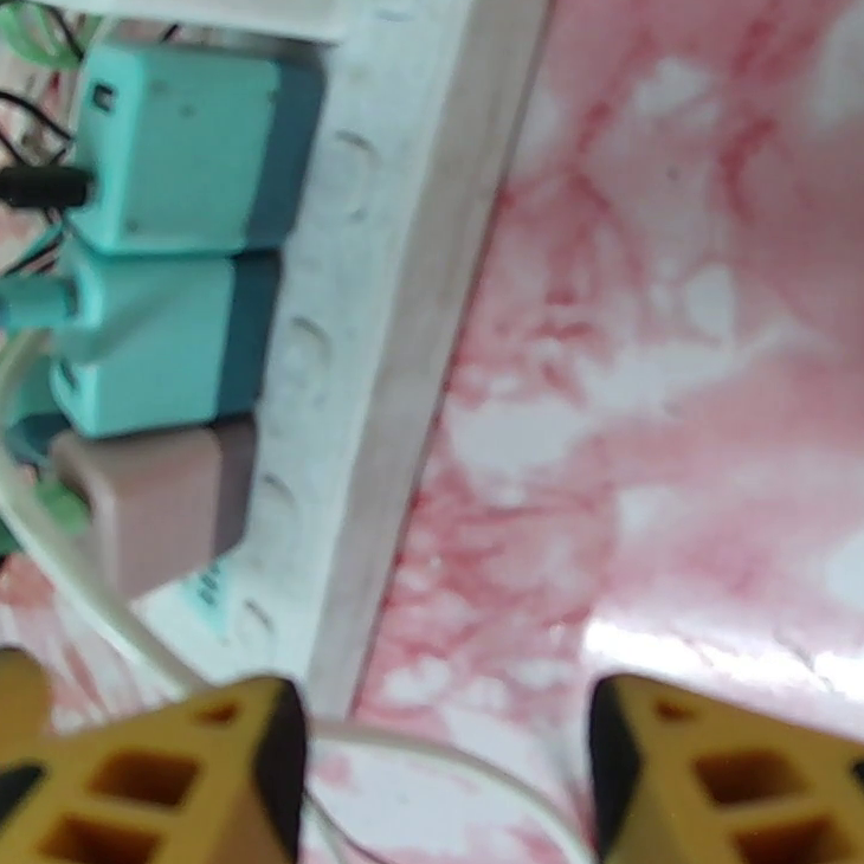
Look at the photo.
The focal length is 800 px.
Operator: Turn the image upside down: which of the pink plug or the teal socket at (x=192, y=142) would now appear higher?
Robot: The pink plug.
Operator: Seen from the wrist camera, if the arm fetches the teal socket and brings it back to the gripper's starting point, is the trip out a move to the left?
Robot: Yes.
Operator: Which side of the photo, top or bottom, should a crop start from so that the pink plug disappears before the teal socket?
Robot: Bottom.
